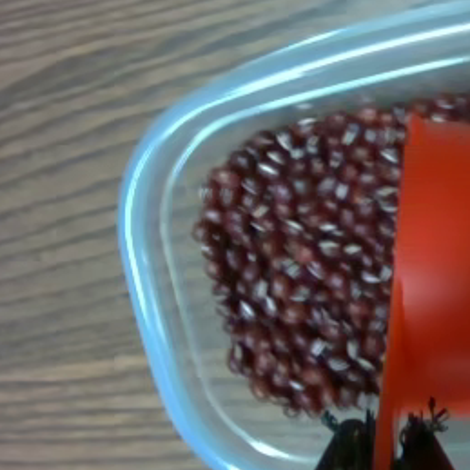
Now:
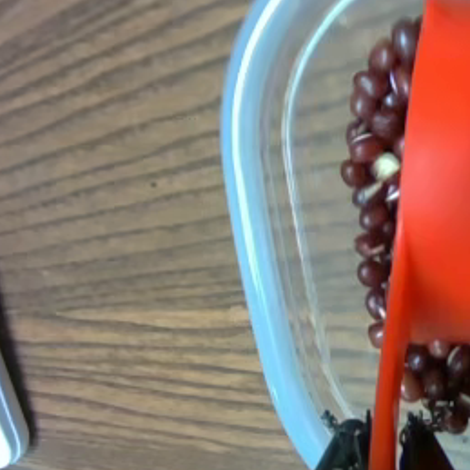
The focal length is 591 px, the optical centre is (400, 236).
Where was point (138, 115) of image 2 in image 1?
[20, 200]
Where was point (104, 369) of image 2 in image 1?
out of view
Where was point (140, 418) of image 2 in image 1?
[32, 467]
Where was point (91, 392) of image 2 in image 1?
out of view
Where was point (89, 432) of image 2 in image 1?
out of view
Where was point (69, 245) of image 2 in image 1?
out of view
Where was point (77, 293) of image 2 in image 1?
out of view
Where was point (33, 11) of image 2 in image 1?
out of view
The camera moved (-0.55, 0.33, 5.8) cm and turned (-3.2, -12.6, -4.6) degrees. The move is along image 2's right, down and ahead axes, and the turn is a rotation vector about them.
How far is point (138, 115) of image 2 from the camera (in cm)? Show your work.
In image 1: (20, 200)
Lens distortion: small
Corrected for the turn = (20, 200) rotated by (3.2, 12.6, 4.6) degrees = (186, 150)
Shift in x = 186 − 138 = 48 px
Pixels from centre = 186 − 400 = -214 px
Depth = (focal length × move right − pixels from centre × move ahead) ÷ shift = (591 × (-0.55) − (-214) × 5.8) ÷ 48 = (-325.05 − (-1241.2)) ÷ 48 = 916.15 ÷ 48 = 19.1 cm
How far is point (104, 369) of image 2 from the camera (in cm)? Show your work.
In image 1: out of view, so can't triangulate
Estimated depth ≈ 23.0 cm
